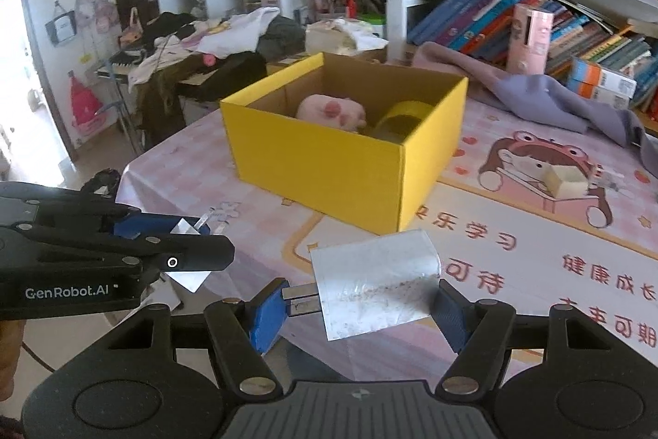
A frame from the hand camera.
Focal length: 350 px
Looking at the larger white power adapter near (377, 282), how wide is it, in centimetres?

4.4 cm

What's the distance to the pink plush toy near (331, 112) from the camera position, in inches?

17.7 in

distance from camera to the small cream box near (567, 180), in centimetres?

39.7 cm

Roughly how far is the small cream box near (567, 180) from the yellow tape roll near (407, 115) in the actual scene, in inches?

9.1 in

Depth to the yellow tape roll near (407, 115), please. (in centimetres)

41.9 cm

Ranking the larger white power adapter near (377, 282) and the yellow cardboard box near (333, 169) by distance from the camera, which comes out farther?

the yellow cardboard box

